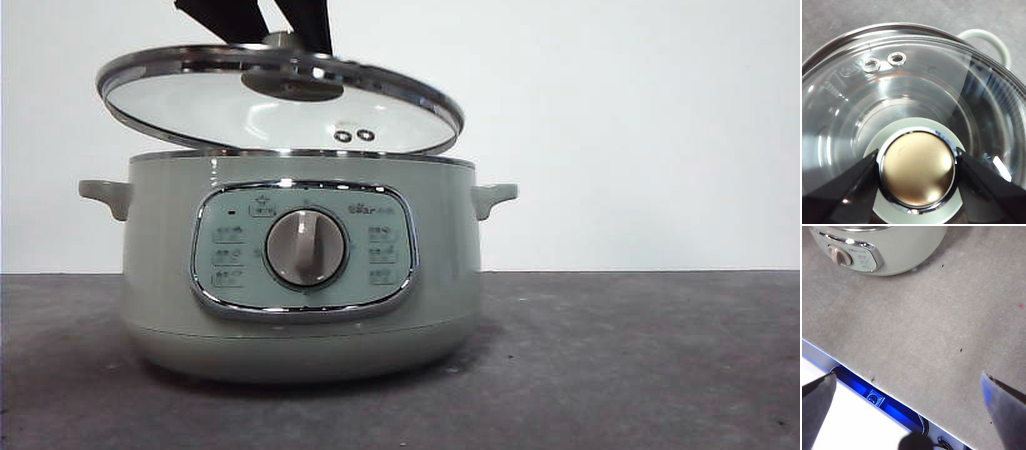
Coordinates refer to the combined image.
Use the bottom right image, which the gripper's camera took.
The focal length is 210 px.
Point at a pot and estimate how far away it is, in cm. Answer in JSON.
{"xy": [900, 249], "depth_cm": 32.0}
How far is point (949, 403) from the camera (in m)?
0.349
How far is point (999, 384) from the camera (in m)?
0.115
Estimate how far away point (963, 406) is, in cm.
34.6
